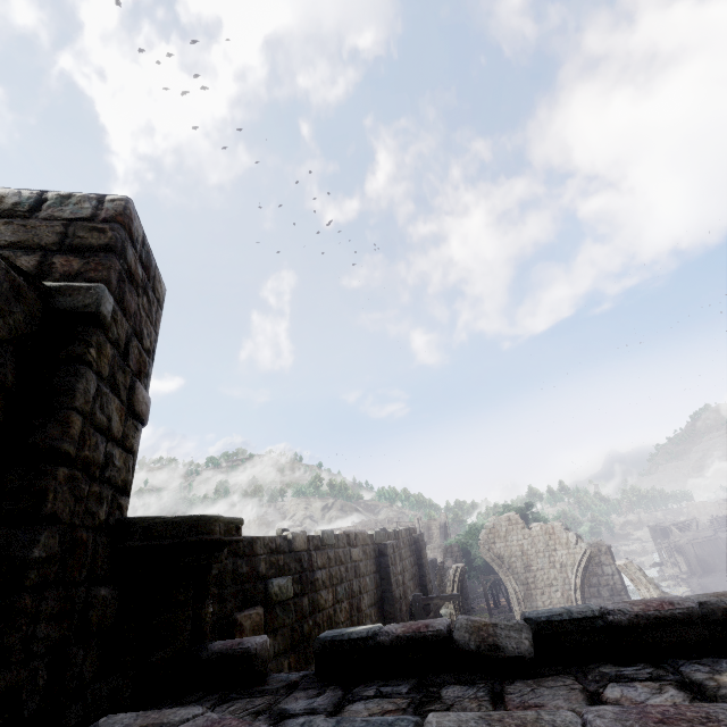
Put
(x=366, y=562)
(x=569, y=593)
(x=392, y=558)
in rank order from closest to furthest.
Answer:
(x=366, y=562), (x=392, y=558), (x=569, y=593)

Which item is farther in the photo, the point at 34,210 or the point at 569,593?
the point at 569,593

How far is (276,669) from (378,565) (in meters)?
6.38

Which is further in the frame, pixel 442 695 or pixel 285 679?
pixel 285 679

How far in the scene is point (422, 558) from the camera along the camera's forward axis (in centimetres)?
1706

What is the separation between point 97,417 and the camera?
2650 mm

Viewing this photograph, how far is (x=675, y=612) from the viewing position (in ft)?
7.98

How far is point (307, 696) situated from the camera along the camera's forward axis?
255 cm

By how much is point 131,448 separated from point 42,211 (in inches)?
82.3

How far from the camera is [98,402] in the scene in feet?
8.75

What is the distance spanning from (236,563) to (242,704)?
13.2 feet

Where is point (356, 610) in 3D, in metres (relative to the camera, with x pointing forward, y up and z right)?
(9.94, -6.75, -0.20)

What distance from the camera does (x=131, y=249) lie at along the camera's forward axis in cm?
324

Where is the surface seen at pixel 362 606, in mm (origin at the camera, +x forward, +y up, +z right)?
(10414, -6948, -16)

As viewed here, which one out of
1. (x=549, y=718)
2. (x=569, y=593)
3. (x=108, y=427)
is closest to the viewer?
(x=549, y=718)

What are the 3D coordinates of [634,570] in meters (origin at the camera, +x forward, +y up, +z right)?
(17.59, -10.03, 13.11)

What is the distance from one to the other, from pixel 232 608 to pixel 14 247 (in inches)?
228

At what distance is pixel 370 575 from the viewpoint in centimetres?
1146

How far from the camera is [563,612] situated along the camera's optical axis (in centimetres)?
263

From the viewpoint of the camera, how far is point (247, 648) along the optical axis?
3.13 meters

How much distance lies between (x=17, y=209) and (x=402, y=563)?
1582cm

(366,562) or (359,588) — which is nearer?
(359,588)

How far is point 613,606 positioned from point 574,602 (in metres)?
20.1
